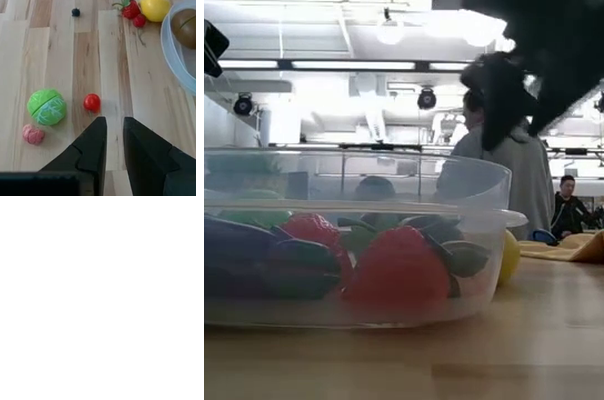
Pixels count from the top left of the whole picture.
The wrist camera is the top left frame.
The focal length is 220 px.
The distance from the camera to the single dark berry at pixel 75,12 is 38.7 cm.
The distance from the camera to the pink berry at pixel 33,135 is 28.9 cm.
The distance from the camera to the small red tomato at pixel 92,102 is 30.1 cm.
